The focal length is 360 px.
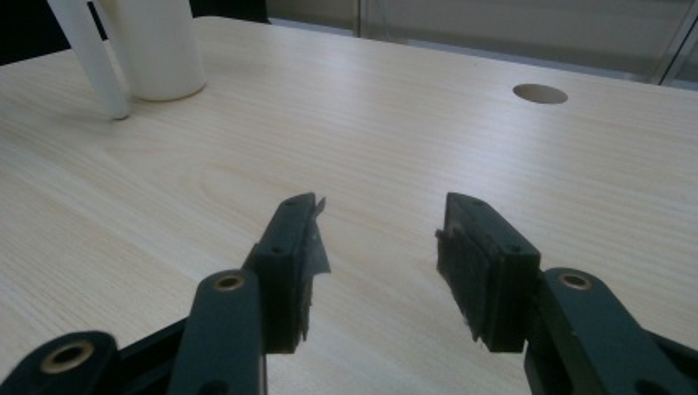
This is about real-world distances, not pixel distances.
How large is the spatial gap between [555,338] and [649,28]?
1.60 metres

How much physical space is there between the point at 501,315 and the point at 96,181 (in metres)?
0.26

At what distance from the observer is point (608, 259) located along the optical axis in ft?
0.59

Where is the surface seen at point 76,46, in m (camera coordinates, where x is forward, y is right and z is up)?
(0.261, -0.200, 0.110)

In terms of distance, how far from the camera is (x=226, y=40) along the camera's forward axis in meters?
0.48

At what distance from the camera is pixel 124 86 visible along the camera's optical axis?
359 mm

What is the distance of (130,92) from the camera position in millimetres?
347

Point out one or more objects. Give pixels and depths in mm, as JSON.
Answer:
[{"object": "cup", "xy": [157, 48], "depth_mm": 302}]

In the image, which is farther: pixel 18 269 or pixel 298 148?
pixel 298 148

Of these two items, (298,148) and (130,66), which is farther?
(130,66)

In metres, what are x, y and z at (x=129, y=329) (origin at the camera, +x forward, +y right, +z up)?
(0.151, -0.093, -0.057)

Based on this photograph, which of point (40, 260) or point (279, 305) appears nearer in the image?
point (279, 305)

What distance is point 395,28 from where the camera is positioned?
1.61m

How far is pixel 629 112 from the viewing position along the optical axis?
0.31 metres

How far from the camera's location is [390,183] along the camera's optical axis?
0.760 feet

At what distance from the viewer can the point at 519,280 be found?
7.1cm

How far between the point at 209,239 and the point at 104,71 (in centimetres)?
18.5

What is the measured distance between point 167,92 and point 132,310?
233 millimetres
